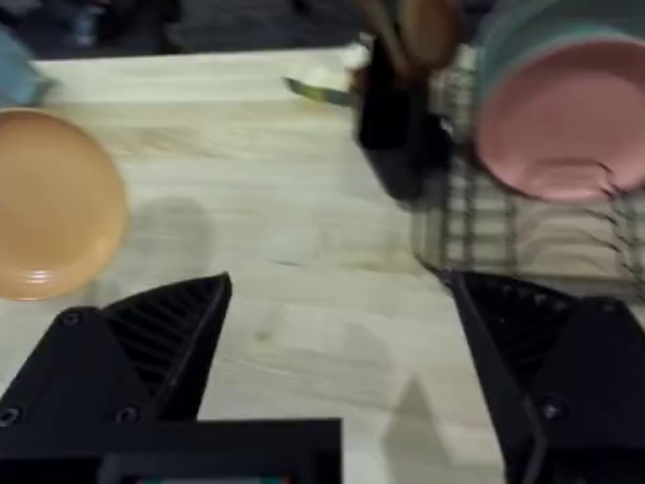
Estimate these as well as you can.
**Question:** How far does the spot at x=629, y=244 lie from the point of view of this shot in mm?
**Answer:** Approximately 465 millimetres

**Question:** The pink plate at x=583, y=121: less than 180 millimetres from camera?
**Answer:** Nope

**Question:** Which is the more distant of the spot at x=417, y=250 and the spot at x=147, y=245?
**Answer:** The spot at x=147, y=245

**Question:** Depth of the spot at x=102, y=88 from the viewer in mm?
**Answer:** Approximately 765 millimetres

